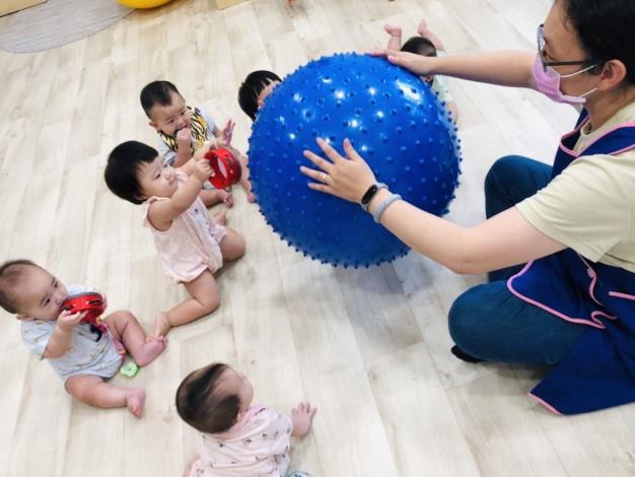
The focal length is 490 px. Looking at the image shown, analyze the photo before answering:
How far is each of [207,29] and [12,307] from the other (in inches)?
99.3

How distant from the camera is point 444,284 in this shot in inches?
65.0

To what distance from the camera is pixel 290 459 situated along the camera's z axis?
1.38 m

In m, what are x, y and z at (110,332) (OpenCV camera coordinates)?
(-0.73, 0.33, 1.74)

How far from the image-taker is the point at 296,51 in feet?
9.35

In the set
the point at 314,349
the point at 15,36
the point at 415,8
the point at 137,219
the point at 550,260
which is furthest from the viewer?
the point at 15,36

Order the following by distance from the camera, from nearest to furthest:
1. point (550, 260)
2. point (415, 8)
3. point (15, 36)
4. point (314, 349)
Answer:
point (550, 260) → point (314, 349) → point (415, 8) → point (15, 36)

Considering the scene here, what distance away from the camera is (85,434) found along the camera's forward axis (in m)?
1.59

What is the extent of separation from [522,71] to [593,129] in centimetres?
41

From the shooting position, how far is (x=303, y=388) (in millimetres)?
1518

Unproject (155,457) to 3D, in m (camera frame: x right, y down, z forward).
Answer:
(-0.48, 0.66, 1.48)

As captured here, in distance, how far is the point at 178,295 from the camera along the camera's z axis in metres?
1.89

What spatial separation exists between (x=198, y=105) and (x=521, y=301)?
6.94ft

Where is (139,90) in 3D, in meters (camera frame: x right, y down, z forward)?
(-1.11, -0.92, 3.08)

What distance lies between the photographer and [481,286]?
4.50ft

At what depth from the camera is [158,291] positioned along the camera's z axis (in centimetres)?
192

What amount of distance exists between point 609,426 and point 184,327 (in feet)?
4.39

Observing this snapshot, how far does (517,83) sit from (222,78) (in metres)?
1.93

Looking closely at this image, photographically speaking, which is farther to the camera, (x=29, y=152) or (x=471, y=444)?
(x=29, y=152)

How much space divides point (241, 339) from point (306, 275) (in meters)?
0.33

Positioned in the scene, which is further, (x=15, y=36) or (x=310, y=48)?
(x=15, y=36)

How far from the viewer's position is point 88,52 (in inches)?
143

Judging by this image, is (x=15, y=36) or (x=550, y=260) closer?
(x=550, y=260)
